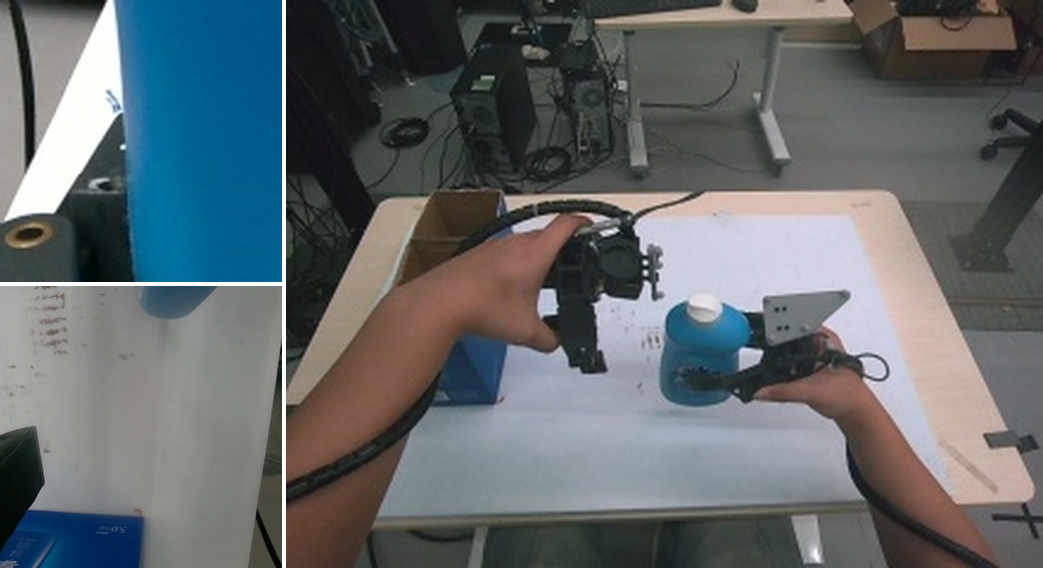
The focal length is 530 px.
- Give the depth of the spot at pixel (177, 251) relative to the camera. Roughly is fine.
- around 6 cm
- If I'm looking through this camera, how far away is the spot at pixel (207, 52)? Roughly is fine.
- around 5 cm
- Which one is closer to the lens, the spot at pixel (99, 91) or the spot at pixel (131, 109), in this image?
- the spot at pixel (131, 109)
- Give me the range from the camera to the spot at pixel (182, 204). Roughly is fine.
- around 6 cm
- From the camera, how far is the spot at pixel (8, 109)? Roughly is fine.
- around 161 cm
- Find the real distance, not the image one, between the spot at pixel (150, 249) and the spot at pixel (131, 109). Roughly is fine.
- around 2 cm
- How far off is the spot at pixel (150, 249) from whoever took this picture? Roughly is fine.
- around 7 cm
